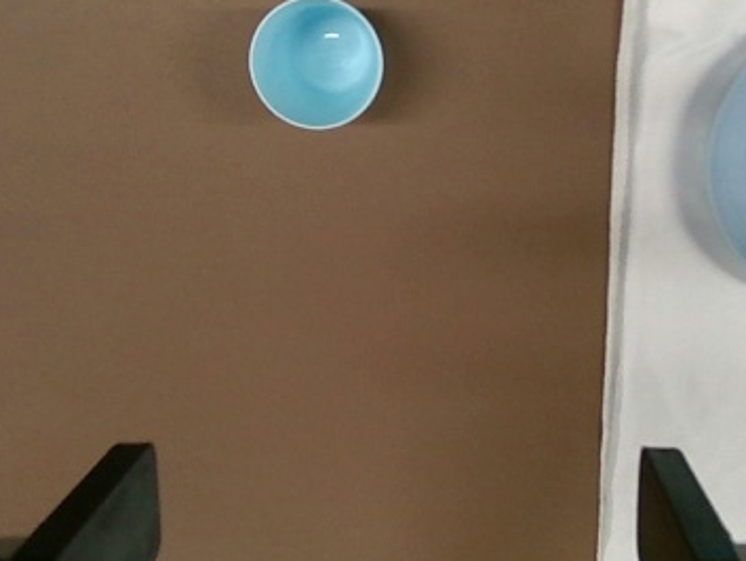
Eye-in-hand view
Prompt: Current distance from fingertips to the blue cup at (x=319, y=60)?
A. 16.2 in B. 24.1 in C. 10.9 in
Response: A. 16.2 in

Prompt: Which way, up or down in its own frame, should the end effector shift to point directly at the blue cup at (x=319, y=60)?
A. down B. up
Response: B. up

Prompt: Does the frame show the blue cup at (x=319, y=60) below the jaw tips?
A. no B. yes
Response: A. no

